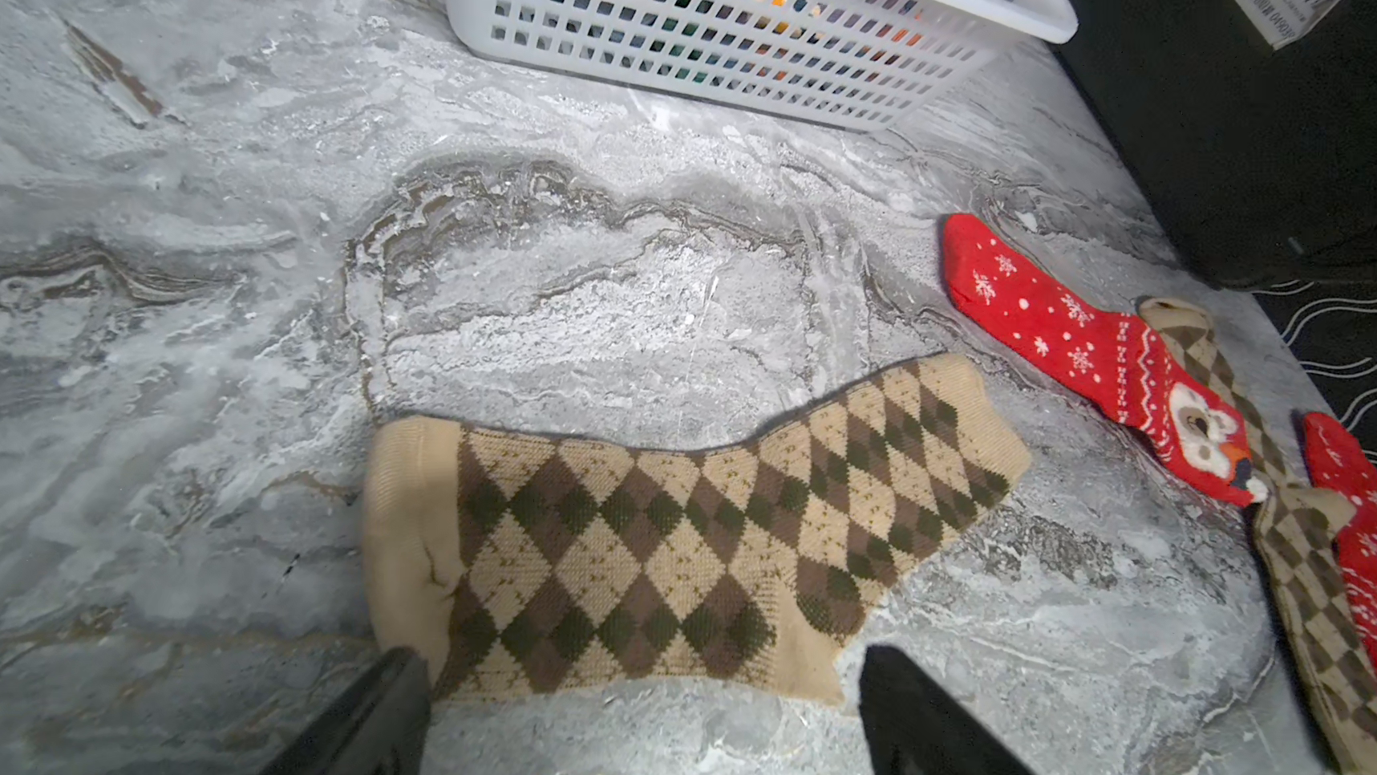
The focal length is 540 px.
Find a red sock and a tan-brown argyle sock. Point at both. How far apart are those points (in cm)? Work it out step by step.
Red sock: at (1100, 350), depth: about 34.5 cm
Tan-brown argyle sock: at (565, 565), depth: about 18.1 cm
Difference in the image plane: about 32.7 cm
Depth difference = 34.5 - 18.1 = 16.4 cm
Total distance = sqrt(difference in the image plane^2 + depth difference^2) = sqrt(32.7^2 + 16.4^2) = 36.6 cm
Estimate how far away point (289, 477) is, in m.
0.16
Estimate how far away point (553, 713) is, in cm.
16.6
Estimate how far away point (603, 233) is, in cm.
24.8
